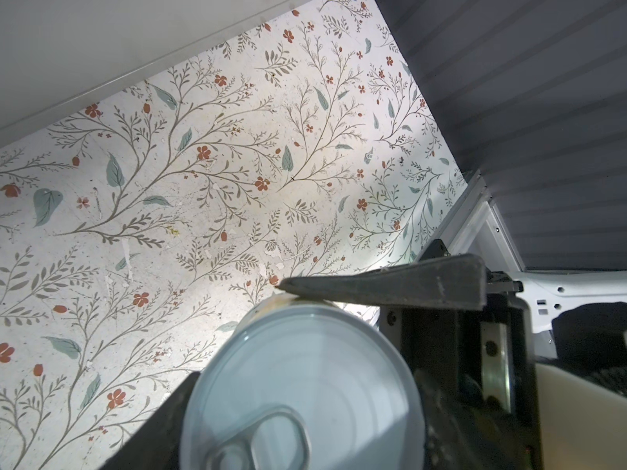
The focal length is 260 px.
### Would the surface at (x=357, y=452) be farther from the viewpoint than the surface at (x=19, y=299)? Reply YES or NO.
NO

### The surface at (x=54, y=243) vs the surface at (x=361, y=249): is the first one nearer the camera? Reply YES or NO.
YES

### How far does the surface at (x=554, y=220) lie from the point of view of this shot? Tell me briefly.
About 549 millimeters.

### What is the distance between the camera and the surface at (x=508, y=209)? Answer in a sentence.
It's about 599 millimeters away.

### Give the depth of the surface at (x=64, y=331) relative to the camera. Tell me briefly.
Roughly 233 millimeters from the viewpoint.

